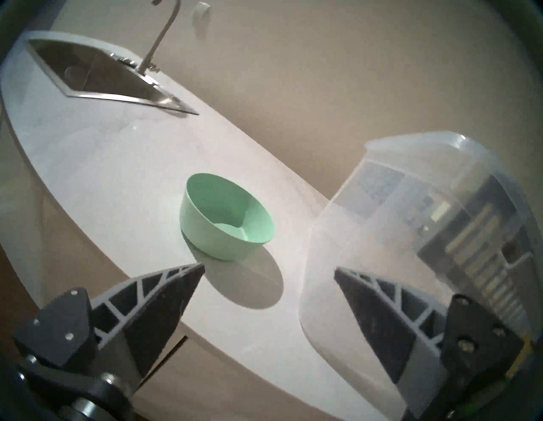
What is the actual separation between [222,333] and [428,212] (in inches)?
7.45

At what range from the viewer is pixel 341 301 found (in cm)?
19.1

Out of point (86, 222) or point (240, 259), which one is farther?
point (240, 259)

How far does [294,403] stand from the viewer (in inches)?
5.99

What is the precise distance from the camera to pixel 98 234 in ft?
0.512

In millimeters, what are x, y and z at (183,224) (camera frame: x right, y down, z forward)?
(-93, 15, 216)

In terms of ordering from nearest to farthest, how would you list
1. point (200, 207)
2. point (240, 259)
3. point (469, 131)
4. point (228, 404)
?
point (228, 404)
point (240, 259)
point (200, 207)
point (469, 131)

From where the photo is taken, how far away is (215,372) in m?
0.153

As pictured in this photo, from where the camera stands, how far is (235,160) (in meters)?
0.540

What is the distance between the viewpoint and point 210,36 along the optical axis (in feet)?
3.229

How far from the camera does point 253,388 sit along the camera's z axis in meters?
0.153

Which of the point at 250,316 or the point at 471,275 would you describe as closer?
the point at 471,275

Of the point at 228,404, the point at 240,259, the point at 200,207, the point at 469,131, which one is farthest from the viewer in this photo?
the point at 469,131

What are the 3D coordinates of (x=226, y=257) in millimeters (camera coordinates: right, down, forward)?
(-49, 52, 224)

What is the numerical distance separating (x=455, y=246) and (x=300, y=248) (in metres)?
0.261

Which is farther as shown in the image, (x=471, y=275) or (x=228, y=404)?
(x=228, y=404)

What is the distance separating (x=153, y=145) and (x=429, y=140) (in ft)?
1.245

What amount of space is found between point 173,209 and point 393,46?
1.204 m

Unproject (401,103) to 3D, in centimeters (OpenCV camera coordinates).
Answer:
(63.1, -51.8, 91.1)

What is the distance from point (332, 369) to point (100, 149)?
38.0cm

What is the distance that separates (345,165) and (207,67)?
91.7 cm

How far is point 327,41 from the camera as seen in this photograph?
2.908ft

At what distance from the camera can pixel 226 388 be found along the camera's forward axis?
0.507 ft
